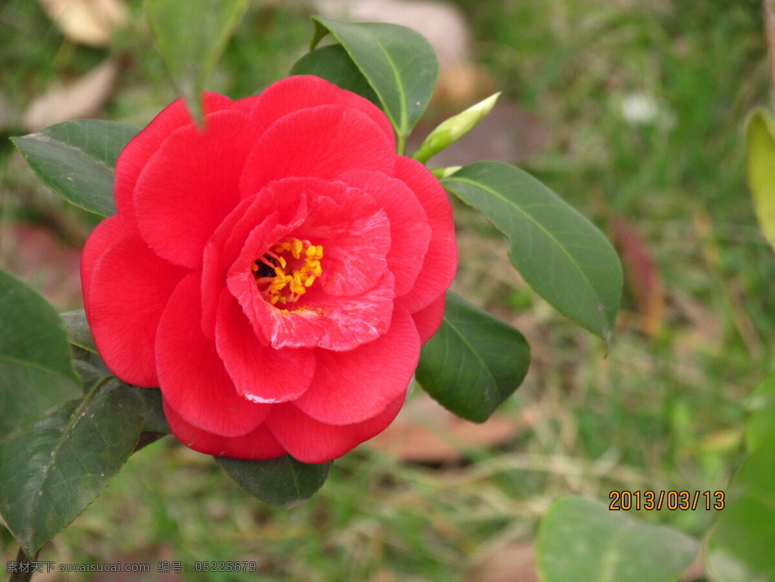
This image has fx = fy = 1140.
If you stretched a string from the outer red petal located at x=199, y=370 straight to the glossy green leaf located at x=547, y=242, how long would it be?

approximately 102 mm

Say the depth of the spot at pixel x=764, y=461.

approximately 266 mm

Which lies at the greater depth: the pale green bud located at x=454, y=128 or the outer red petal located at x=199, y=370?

the pale green bud

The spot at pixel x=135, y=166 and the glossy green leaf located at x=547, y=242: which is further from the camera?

the glossy green leaf located at x=547, y=242

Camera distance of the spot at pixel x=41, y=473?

approximately 261 mm

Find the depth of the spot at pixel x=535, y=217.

approximately 305 mm

